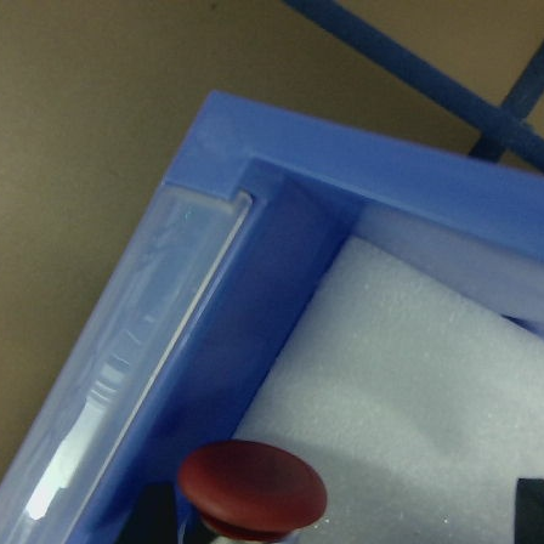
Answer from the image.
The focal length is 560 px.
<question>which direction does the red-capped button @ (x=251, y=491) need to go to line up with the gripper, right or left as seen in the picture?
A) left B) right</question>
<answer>B</answer>
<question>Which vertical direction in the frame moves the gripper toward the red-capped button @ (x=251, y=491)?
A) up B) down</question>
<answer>A</answer>
